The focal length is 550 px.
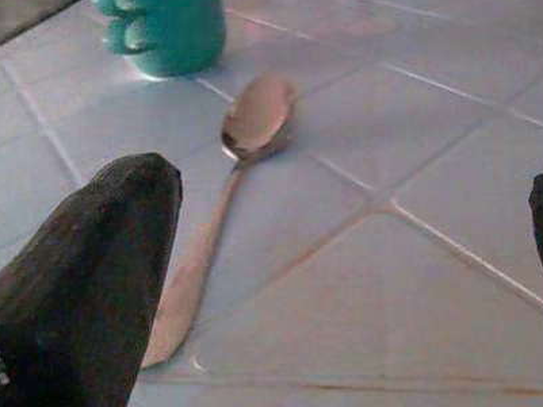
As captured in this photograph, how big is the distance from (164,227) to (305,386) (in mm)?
89

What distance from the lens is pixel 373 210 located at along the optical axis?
0.757 feet

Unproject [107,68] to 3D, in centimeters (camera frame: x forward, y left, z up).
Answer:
(42.9, 12.8, 10.7)

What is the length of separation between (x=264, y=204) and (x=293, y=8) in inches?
12.78

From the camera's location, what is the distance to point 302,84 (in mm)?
352

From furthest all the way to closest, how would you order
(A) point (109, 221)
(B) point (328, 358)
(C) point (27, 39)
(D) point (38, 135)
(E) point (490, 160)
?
(C) point (27, 39) → (D) point (38, 135) → (E) point (490, 160) → (B) point (328, 358) → (A) point (109, 221)

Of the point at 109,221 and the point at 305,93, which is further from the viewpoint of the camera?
the point at 305,93

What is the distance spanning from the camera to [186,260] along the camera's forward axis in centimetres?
21.9

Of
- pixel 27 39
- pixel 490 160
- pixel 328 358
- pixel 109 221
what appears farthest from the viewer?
pixel 27 39

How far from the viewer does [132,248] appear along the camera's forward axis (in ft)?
0.26

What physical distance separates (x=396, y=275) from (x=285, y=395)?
60 millimetres

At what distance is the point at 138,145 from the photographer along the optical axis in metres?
0.31

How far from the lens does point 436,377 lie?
0.16 meters

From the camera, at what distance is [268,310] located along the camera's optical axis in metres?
0.19

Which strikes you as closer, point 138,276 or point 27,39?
point 138,276

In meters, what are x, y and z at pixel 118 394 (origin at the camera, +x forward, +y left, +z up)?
(0.077, 0.020, -0.025)

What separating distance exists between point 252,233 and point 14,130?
0.20m

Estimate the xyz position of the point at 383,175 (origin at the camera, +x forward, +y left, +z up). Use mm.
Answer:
(252, -52, 13)

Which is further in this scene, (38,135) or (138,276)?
(38,135)

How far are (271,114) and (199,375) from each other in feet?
0.51

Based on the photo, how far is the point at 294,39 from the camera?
0.43 meters

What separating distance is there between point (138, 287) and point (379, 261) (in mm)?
135

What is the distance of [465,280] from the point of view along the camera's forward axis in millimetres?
189
